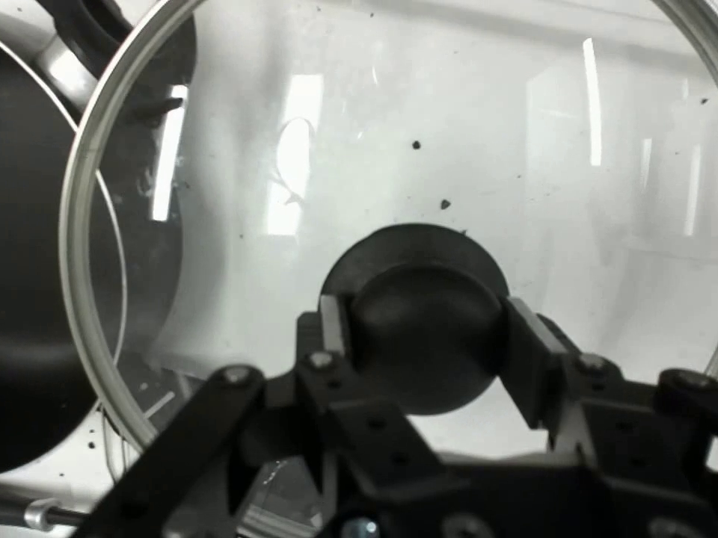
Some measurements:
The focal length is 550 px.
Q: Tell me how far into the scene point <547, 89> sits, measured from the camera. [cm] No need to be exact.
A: 31 centimeters
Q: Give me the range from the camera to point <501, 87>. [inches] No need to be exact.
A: 12 inches
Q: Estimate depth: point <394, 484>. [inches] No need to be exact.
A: 3 inches
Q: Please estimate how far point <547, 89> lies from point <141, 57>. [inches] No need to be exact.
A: 9 inches
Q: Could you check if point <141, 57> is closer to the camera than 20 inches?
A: yes
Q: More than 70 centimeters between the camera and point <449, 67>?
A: no
